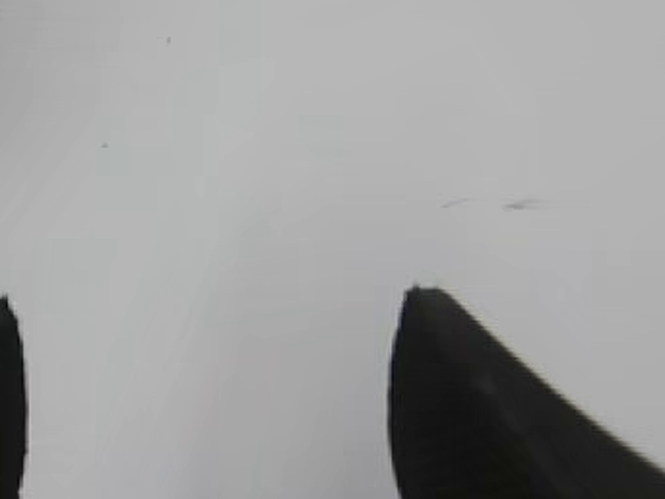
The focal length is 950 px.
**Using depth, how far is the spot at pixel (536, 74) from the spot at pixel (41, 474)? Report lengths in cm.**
25.4 cm

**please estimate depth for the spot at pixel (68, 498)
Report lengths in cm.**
30.1 cm

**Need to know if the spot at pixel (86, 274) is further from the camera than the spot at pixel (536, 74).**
no

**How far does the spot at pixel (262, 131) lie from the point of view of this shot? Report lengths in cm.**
37.6 cm

